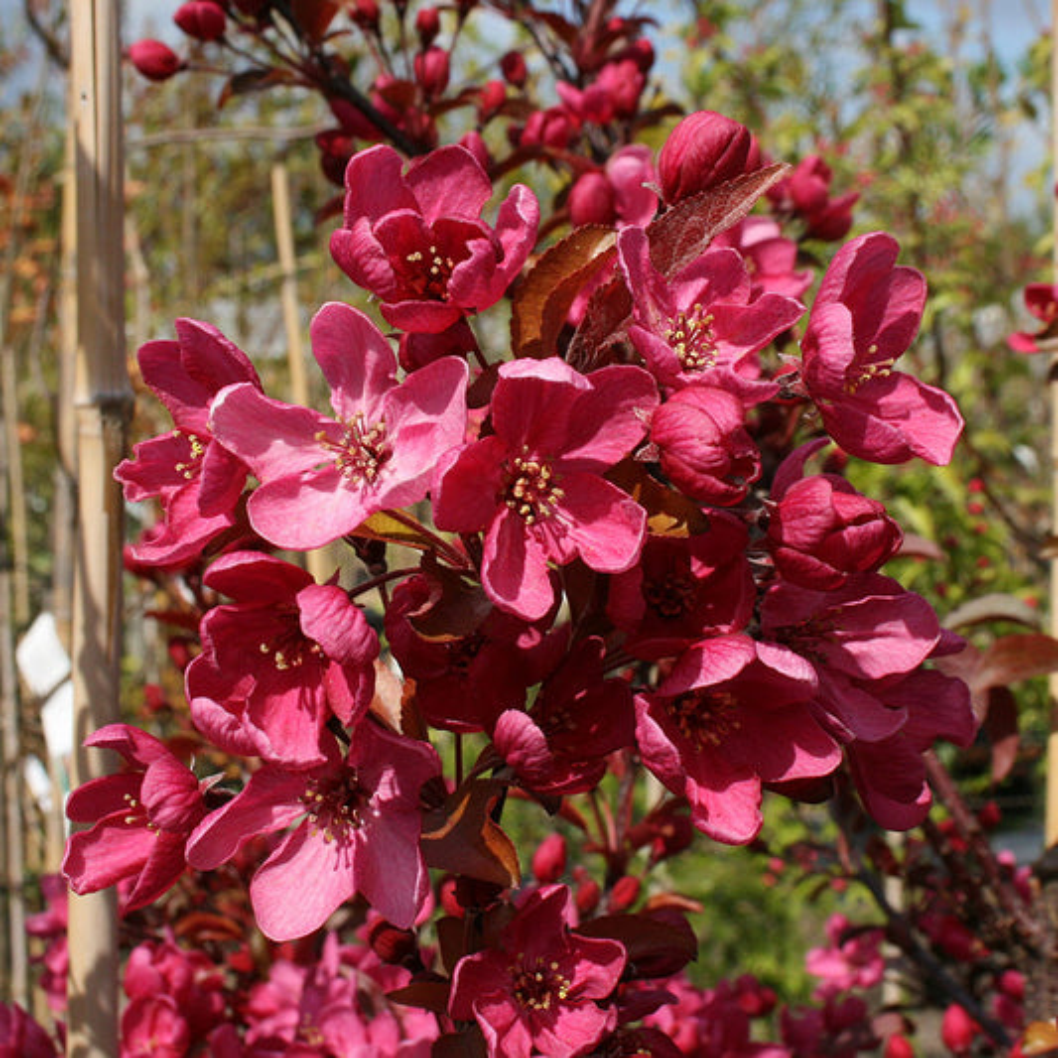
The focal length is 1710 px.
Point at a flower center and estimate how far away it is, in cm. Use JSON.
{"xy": [530, 487], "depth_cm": 28.1}
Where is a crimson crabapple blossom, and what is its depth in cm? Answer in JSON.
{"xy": [548, 479], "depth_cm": 28.2}
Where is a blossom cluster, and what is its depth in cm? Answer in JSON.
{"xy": [532, 564], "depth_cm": 27.5}
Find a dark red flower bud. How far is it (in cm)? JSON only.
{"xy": [705, 155], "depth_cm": 29.8}
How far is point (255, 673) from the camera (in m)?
0.279
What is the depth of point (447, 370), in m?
0.276
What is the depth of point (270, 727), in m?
0.274
